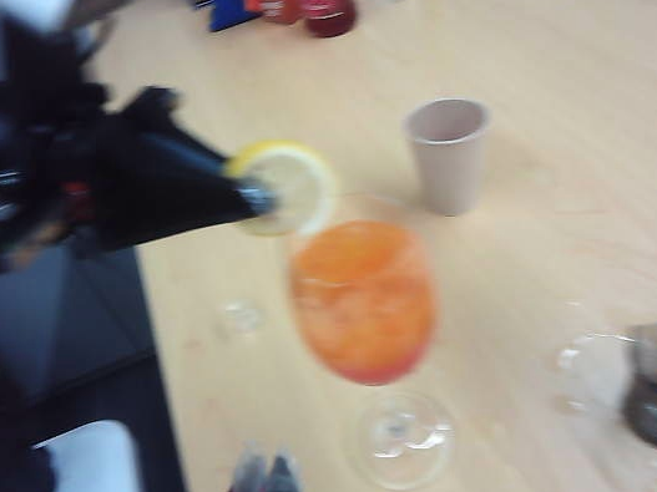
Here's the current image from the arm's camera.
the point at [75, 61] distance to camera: 257 millimeters
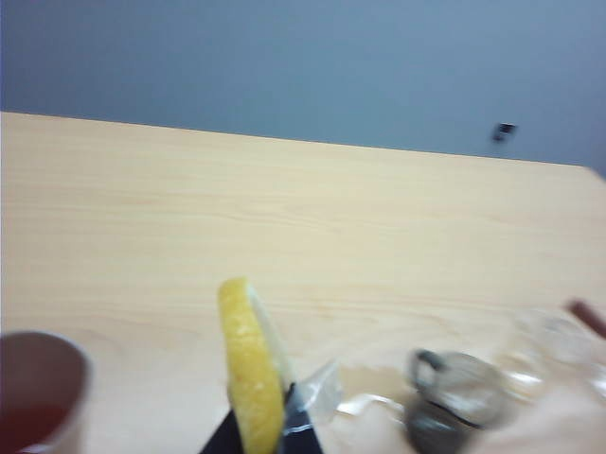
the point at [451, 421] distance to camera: 281 millimeters
